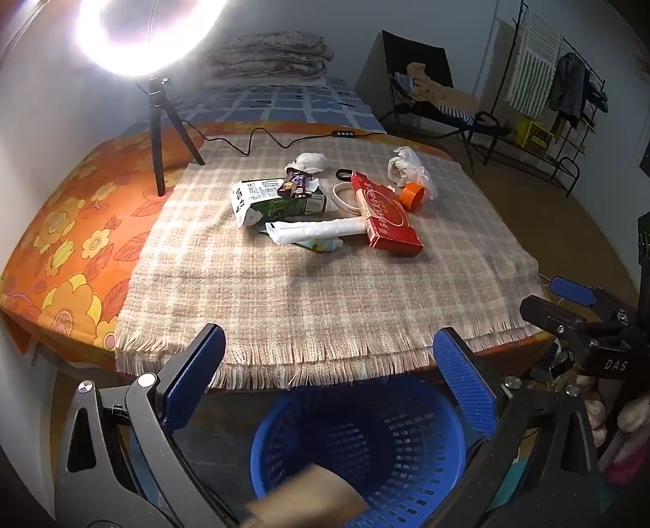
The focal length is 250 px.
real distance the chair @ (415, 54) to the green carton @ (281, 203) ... 175.7 cm
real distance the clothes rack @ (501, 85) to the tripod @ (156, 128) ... 203.8 cm
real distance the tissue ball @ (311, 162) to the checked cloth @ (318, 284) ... 23.4 cm
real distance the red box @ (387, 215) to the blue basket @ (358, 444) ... 43.4 cm
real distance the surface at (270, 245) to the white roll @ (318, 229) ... 6.6 cm
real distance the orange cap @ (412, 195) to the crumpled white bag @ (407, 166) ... 5.6 cm
